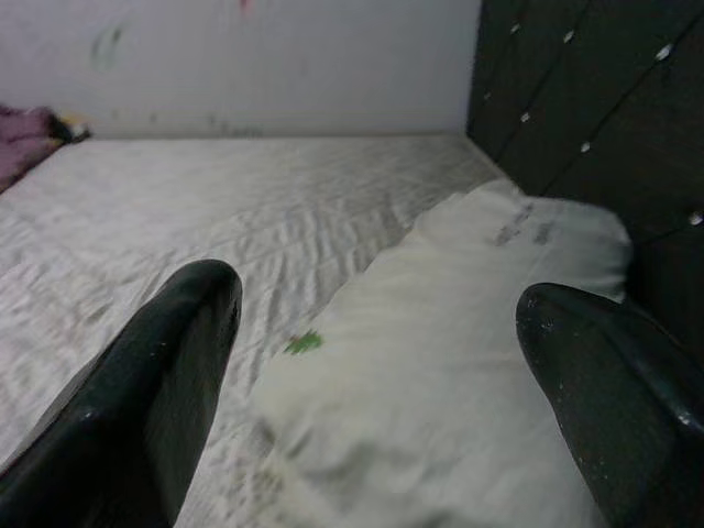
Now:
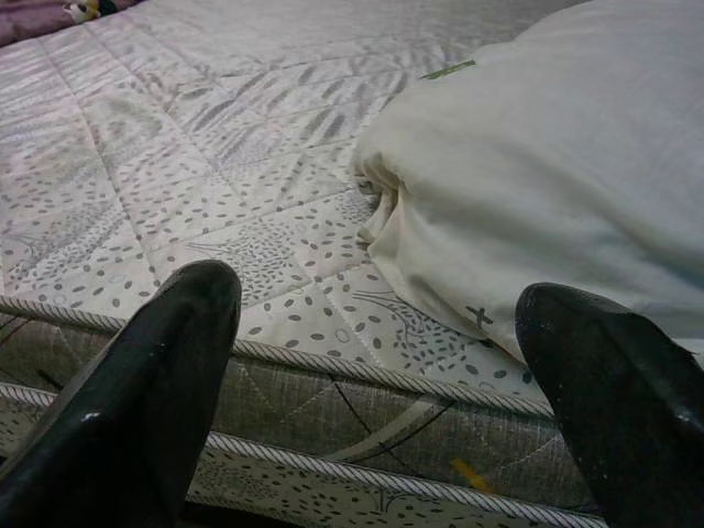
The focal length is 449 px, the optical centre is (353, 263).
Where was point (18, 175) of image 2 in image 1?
out of view
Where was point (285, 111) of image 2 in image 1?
hidden
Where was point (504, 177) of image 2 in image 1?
[358, 462]
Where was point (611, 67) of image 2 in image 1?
[415, 366]
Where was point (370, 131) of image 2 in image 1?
[261, 403]
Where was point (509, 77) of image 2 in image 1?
[353, 371]
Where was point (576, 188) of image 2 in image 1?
[402, 477]
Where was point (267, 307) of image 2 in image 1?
out of view
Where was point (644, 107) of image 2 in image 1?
[434, 407]
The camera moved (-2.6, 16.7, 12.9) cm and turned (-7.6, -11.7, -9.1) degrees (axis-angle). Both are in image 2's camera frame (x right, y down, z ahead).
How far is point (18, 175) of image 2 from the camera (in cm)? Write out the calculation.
In image 1: out of view, so can't triangulate
Estimated depth ≈ 44.6 cm
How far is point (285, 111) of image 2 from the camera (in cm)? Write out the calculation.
In image 1: hidden, so can't triangulate
Estimated depth ≈ 57.8 cm
